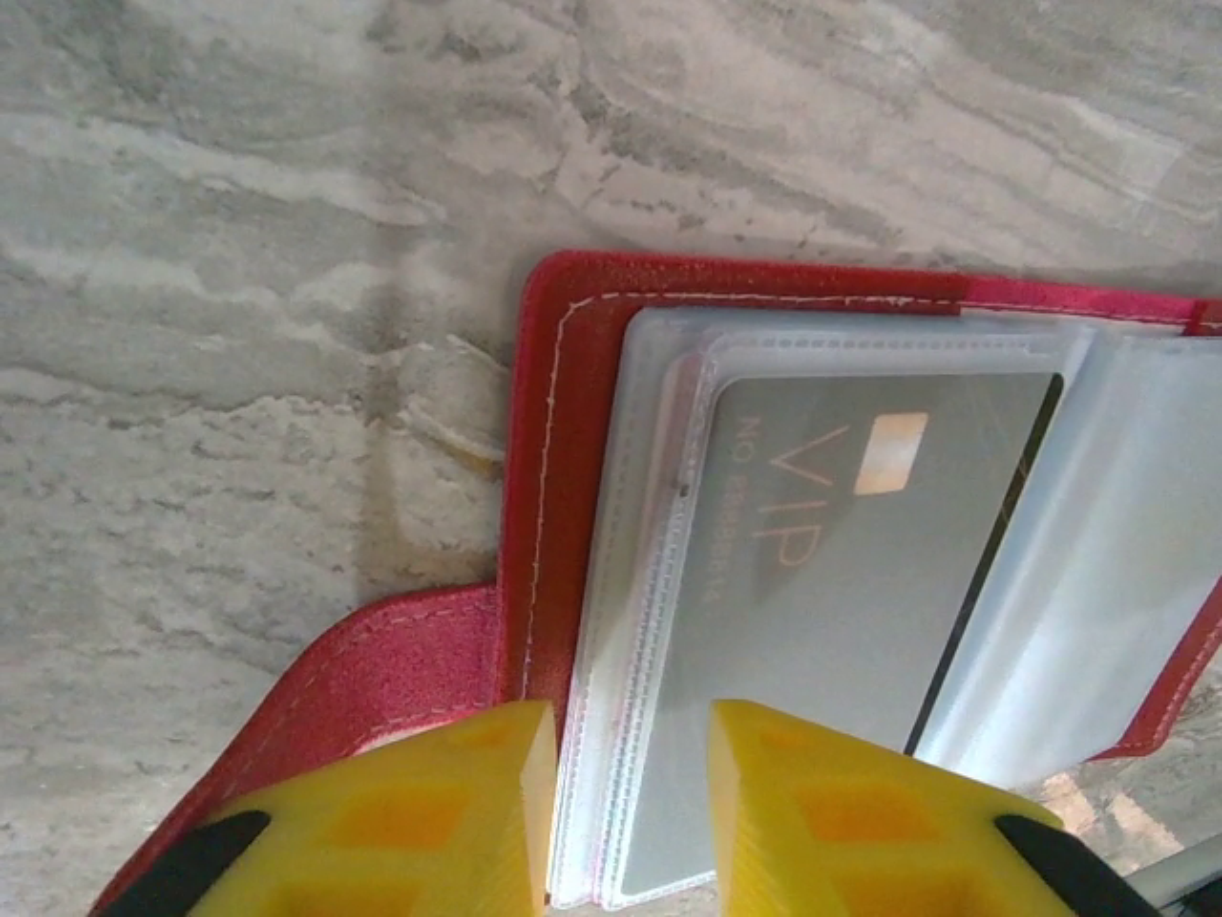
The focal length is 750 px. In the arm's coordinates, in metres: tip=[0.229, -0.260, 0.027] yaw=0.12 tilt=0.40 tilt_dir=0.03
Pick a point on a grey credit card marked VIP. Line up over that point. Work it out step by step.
Grey credit card marked VIP: pixel (854, 495)
Spot straight below the gripper: (613, 708)
Gap right in the image ≈ 0.032 m
Gap up in the image ≈ 0.025 m
Image right, in the arm's axes = (cos(yaw), sin(yaw)) = (cos(0.12), sin(0.12)) = (0.993, 0.120)
Image up, in the arm's axes = (-sin(yaw), cos(yaw)) = (-0.120, 0.993)
Move = gap right × image right + gap up × image up = 0.032 × (0.993, 0.120) + 0.025 × (-0.120, 0.993) = (0.029, 0.029) m
New position = tip + move = (0.229, -0.260) + (0.029, 0.029) = (0.258, -0.231) m
Length of the move = √(0.029² + 0.029²) = 0.041 m
Lined up before moving (within 0.02 m)? 0.041 ≥ 0.02, so no
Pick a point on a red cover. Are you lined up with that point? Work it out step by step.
Red cover: pixel (417, 660)
Spot straight below the gripper: (613, 708)
Gap right in the image ≈ -0.023 m
Gap up in the image ≈ 0.010 m
Image right, in the arm's axes = (cos(yaw), sin(yaw)) = (cos(0.12), sin(0.12)) = (0.993, 0.120)
Image up, in the arm's axes = (-sin(yaw), cos(yaw)) = (-0.120, 0.993)
Move = gap right × image right + gap up × image up = -0.023 × (0.993, 0.120) + 0.010 × (-0.120, 0.993) = (-0.024, 0.007) m
New position = tip + move = (0.229, -0.260) + (-0.024, 0.007) = (0.205, -0.253) m
Length of the move = √((-0.024)² + 0.007²) = 0.025 m
Lined up (within 0.02 m)? 0.025 ≥ 0.02, so no
